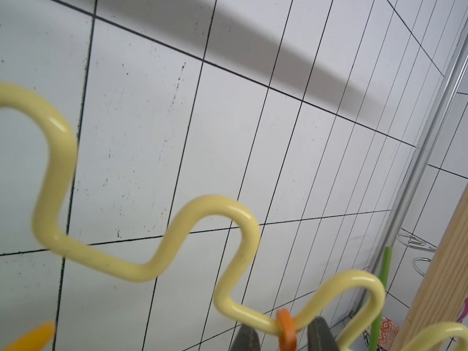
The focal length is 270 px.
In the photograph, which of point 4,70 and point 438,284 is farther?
point 438,284

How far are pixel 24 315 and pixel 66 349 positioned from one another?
5.1 centimetres

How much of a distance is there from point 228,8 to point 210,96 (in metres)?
0.068

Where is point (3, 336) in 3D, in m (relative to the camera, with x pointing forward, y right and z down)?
(0.225, -0.165, 0.111)

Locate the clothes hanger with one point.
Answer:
(128, 272)

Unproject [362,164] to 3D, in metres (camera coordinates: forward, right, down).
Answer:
(0.447, 0.232, -0.018)

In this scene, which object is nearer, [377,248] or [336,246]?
[336,246]

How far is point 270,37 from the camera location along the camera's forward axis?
256mm

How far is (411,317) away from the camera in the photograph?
11.94 inches

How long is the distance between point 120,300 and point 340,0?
1.220 feet

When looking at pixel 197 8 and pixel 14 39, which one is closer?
pixel 14 39

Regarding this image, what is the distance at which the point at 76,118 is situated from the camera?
0.201 m

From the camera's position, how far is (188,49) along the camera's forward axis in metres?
0.221

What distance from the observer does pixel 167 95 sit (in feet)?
0.741

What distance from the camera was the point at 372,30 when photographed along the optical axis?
33.6 cm

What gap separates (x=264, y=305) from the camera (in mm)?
416

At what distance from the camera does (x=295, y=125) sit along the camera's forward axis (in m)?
0.318

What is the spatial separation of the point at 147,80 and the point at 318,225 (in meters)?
0.334
